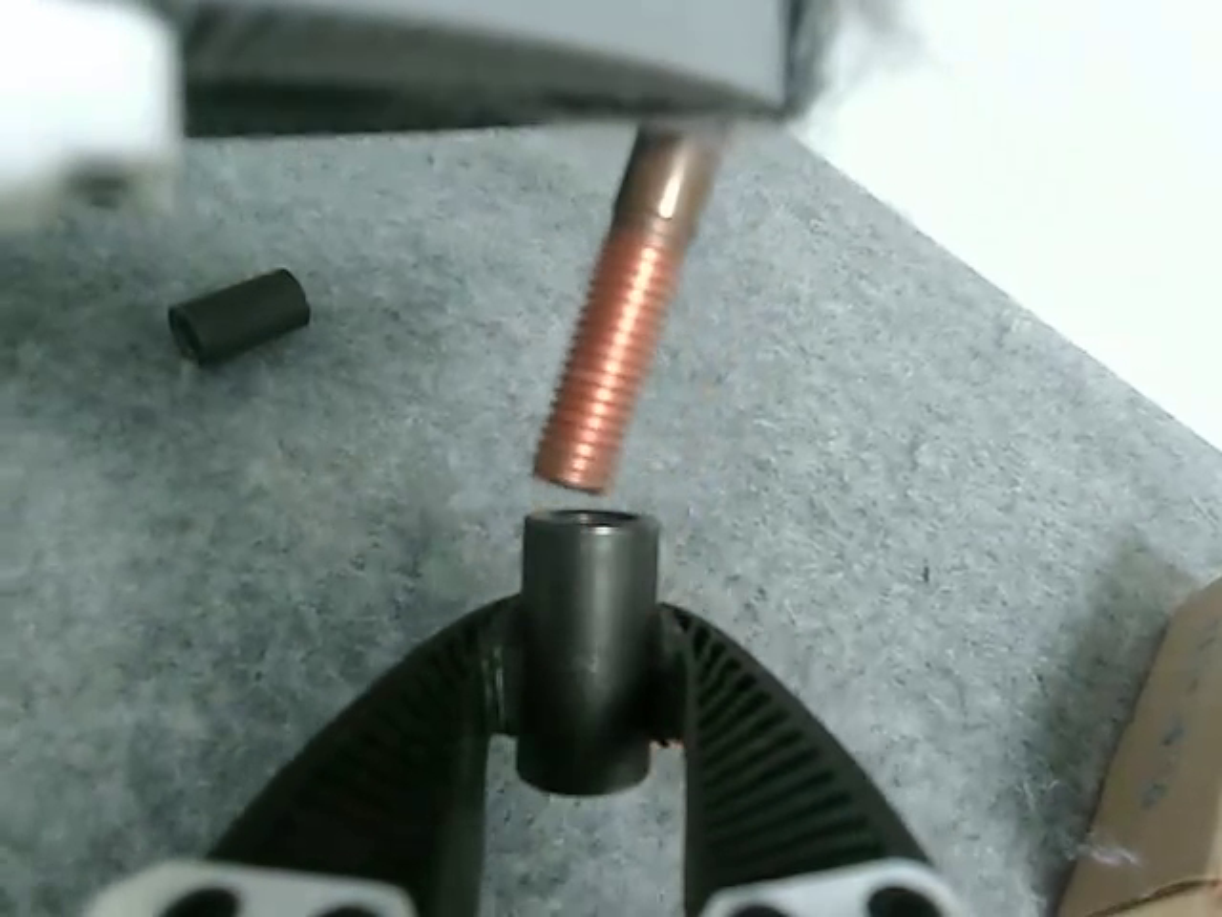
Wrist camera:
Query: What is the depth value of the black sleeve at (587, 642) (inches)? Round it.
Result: 4 inches
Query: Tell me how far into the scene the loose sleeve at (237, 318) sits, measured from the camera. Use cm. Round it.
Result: 23 centimetres
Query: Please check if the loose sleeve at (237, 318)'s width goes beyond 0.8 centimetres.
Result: yes
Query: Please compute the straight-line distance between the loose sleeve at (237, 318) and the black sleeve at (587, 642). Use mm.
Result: 169 millimetres
